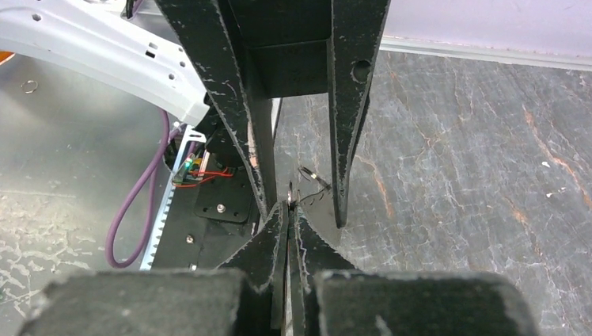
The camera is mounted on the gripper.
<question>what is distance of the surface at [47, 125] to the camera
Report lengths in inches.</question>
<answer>It's 19.4in away.</answer>
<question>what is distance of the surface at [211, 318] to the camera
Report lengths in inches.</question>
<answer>It's 1.2in away.</answer>
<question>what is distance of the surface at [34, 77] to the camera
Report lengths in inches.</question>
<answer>It's 21.0in away.</answer>
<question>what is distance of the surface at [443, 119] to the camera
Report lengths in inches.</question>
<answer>It's 19.9in away.</answer>
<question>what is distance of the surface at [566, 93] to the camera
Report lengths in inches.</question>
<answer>It's 20.8in away.</answer>
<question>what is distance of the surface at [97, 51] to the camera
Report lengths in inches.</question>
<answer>It's 11.5in away.</answer>
